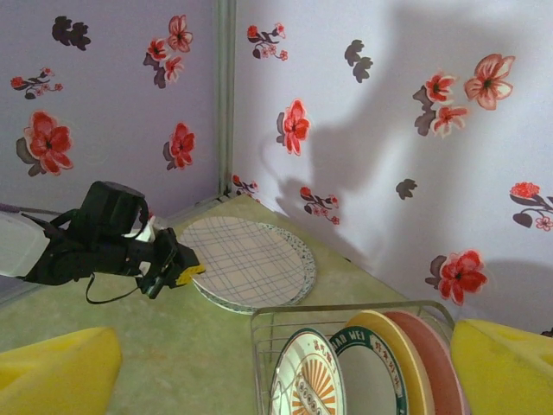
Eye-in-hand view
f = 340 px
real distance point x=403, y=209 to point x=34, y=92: 65.2 cm
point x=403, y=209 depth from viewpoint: 60.8 cm
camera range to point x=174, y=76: 70.1 cm
